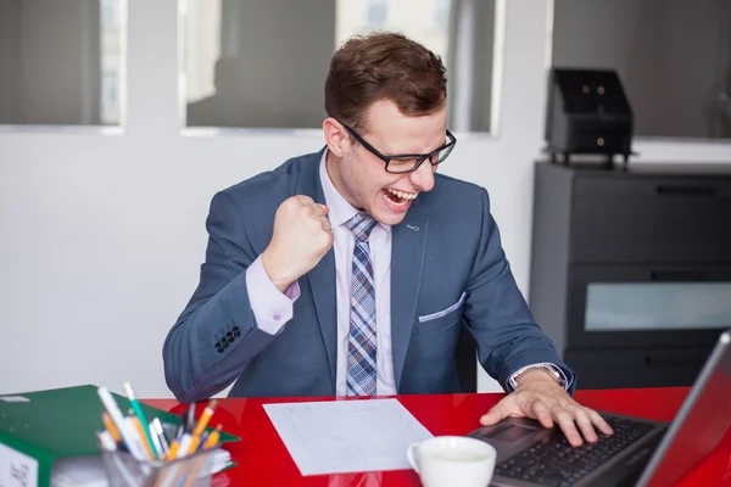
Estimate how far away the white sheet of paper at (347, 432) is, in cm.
148.5
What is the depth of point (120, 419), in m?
1.100
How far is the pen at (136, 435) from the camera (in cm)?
111.4
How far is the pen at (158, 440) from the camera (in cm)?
121.8
